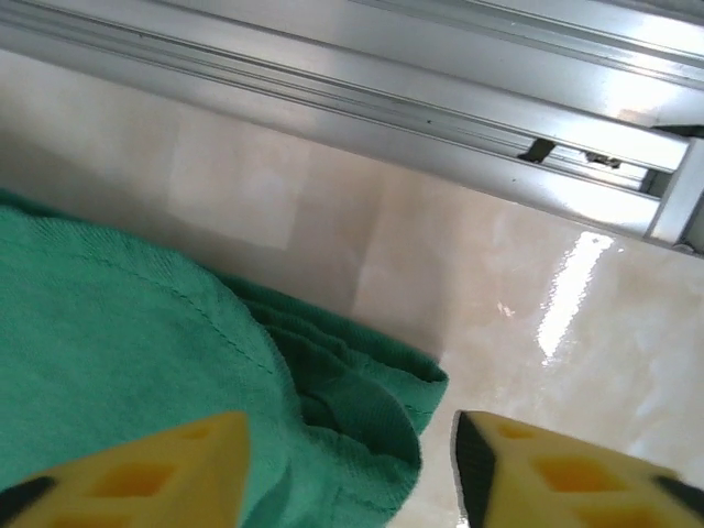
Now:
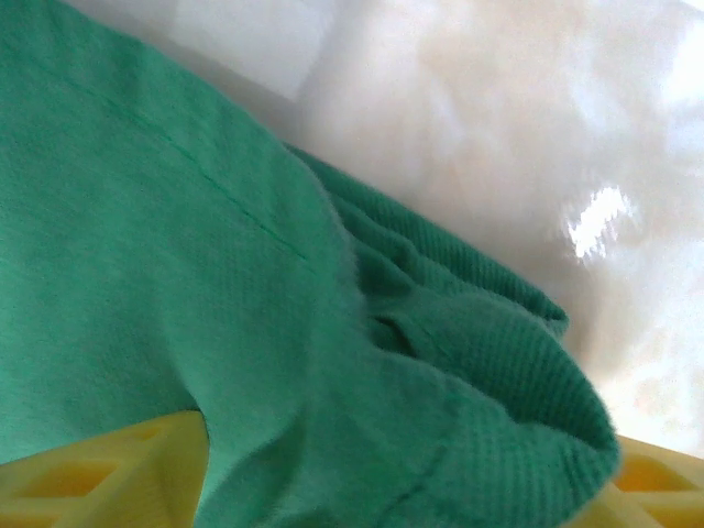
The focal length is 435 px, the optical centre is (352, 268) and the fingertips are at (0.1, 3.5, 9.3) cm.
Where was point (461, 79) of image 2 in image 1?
[361, 241]
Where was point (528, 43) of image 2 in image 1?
[396, 219]
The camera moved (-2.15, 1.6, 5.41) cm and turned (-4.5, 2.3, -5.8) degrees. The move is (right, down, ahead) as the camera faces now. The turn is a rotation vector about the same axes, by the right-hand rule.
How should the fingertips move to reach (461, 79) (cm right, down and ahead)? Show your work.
Match in image 1: (361, 241)
Lens distortion: small
With the camera's turn undone = (361, 241) rotated by (4.5, -2.3, 5.8) degrees = (348, 207)
Shift in y = 207 - 79 = 128 px
Pixels from centre = 207 - 268 = -61 px
Depth = (focal length × move down - pixels from centre × move ahead) / shift = (435 × 1.6 - (-61) × 5.41) / 128 = (696 - (-330.01)) / 128 = 1026.01 / 128 = 8.0 cm
Right of the camera = (x - centre x) × depth / focal length = (461 - 352) × 8.0 / 435 = 2.0 cm
Down from the camera = (y - centre y) × depth / focal length = (79 - 268) × 8.0 / 435 = -3.5 cm
Offset = (right, down, depth) - fingertips = (2.0, -3.5, 8.0) - (0.1, 3.5, 9.3) = (1.9, -7.0, -1.3) cm
Between the fingers? no
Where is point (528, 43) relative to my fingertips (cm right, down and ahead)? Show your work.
Match in image 1: (396, 219)
Lens distortion: small
With the camera's turn undone = (396, 219) rotated by (4.5, -2.3, 5.8) degrees = (385, 188)
Shift in y = 188 - 43 = 145 px
Pixels from centre = 188 - 268 = -80 px
Depth = (focal length × move down - pixels from centre × move ahead) / shift = (435 × 1.6 - (-80) × 5.41) / 145 = (696 - (-432.8)) / 145 = 1128.8 / 145 = 7.8 cm
Right of the camera = (x - centre x) × depth / focal length = (528 - 352) × 7.8 / 435 = 3.2 cm
Down from the camera = (y - centre y) × depth / focal length = (43 - 268) × 7.8 / 435 = -4.0 cm
Offset = (right, down, depth) - fingertips = (3.2, -4.0, 7.8) - (0.1, 3.5, 9.3) = (3.1, -7.5, -1.5) cm
Between the fingers? no
